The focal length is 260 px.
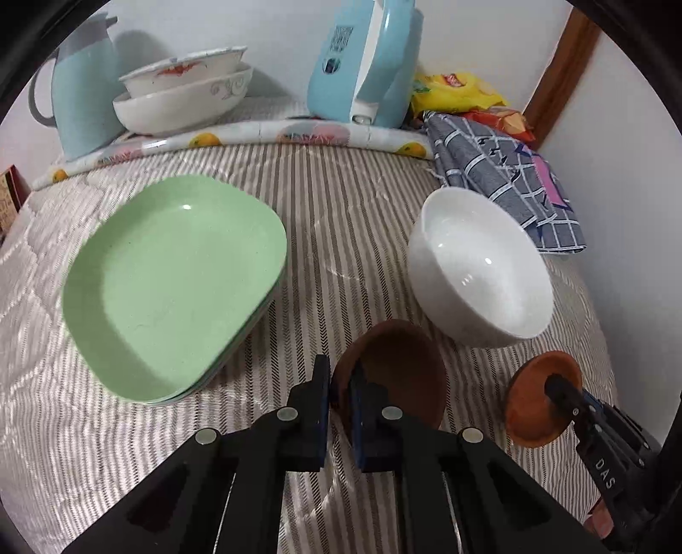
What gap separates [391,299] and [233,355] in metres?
0.11

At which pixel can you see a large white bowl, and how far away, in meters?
(481, 268), 0.190 meters

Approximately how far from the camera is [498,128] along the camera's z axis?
0.918 feet

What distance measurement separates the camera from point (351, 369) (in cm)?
10.3

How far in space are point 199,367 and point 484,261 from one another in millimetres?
217

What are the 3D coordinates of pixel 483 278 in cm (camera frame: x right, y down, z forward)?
(11.9, -1.4, 18.9)

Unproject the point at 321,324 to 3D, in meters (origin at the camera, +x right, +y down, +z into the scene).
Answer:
(-0.010, 0.018, 0.166)

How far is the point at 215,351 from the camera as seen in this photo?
0.13 meters

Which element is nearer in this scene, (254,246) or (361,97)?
(254,246)

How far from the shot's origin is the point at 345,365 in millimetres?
104

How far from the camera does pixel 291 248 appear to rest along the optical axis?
0.623ft

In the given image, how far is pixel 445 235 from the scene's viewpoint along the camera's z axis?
18.5 centimetres

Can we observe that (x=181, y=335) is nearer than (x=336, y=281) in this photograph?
Yes

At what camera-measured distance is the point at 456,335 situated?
0.15 metres

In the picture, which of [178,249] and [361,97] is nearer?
[178,249]

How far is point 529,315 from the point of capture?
0.488 ft

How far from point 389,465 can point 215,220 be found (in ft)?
0.57

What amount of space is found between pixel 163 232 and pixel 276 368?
0.13 meters

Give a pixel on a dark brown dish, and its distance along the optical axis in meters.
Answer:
(400,370), 0.132 meters

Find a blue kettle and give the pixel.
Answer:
[366, 59]

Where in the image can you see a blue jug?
(85, 85)
